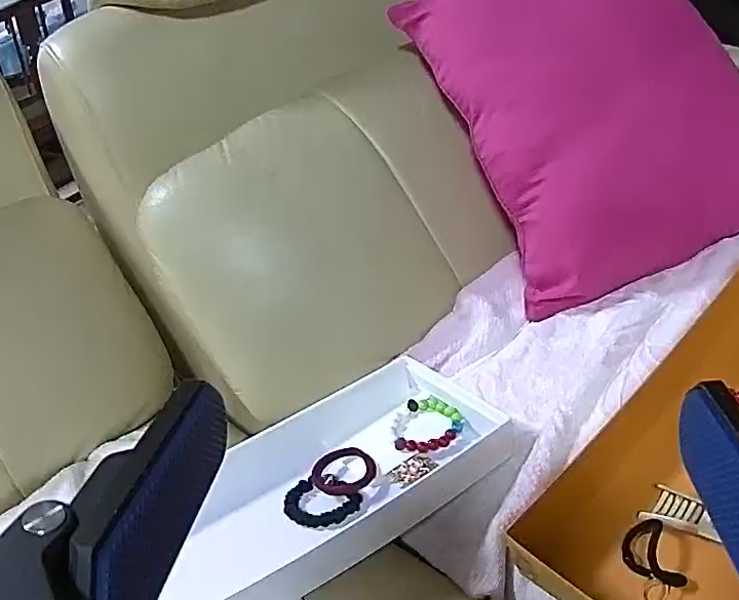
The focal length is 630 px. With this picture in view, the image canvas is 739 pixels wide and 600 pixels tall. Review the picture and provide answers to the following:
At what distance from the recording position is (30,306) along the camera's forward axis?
23.70 inches

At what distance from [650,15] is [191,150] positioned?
0.533 m

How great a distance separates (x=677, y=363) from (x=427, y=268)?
0.269 metres

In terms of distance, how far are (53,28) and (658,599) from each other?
2.391 meters

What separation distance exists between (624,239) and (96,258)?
561 mm

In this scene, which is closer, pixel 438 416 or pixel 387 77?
pixel 438 416

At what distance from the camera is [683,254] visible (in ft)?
1.899

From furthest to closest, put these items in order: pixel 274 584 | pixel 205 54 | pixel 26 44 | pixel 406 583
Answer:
pixel 26 44
pixel 205 54
pixel 406 583
pixel 274 584

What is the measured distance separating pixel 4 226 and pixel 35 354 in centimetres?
16.1

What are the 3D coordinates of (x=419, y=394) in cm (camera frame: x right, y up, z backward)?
(4.3, -8.5, -56.0)

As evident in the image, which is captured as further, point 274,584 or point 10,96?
point 10,96

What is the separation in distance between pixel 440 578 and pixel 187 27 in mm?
610

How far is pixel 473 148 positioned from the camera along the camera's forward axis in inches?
24.50

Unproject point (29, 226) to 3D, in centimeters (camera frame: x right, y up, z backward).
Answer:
(-39.1, 7.1, -64.3)

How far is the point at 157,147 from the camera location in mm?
631

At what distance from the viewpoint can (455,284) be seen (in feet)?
2.074

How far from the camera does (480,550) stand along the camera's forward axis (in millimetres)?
437

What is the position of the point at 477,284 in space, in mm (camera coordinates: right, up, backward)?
(109, 15, -634)

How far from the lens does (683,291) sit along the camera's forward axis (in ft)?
1.827

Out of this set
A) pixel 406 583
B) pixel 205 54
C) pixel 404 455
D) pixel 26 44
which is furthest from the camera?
pixel 26 44

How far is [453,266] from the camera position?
634 millimetres

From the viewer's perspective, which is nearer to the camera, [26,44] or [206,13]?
[206,13]

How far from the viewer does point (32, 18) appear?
1859 millimetres
